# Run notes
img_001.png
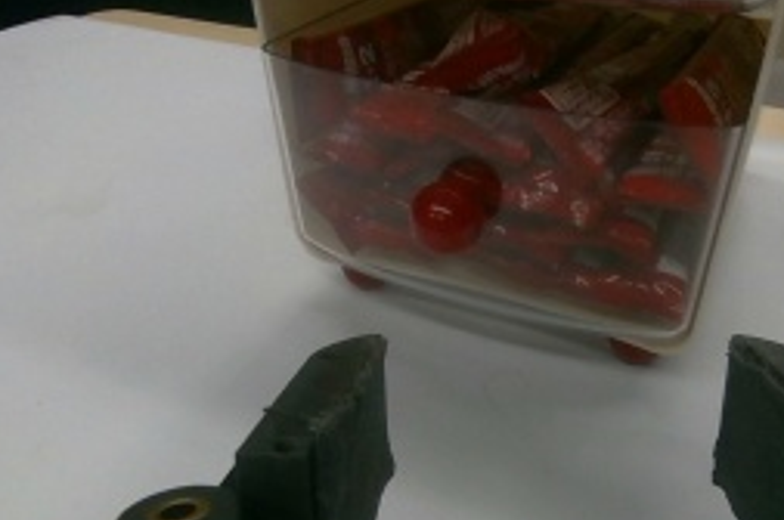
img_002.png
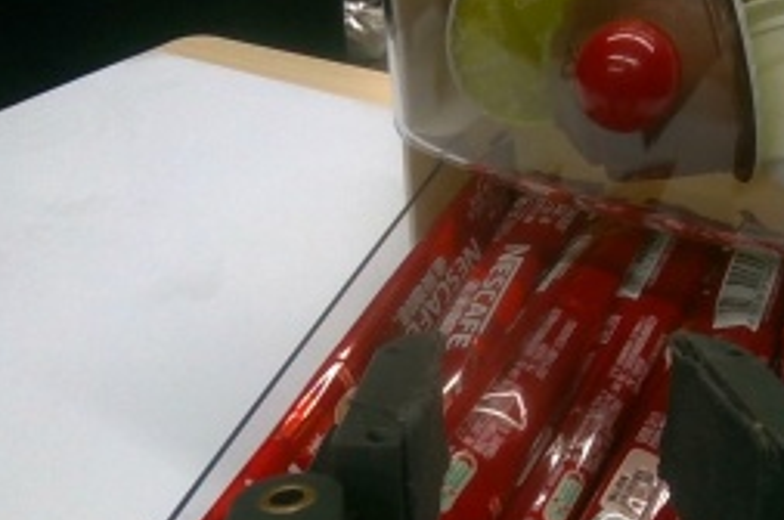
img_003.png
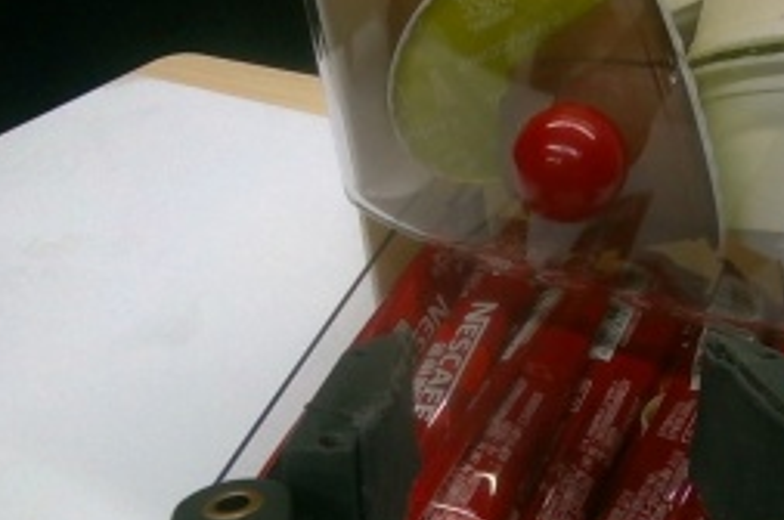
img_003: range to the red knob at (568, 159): 3.9 inches
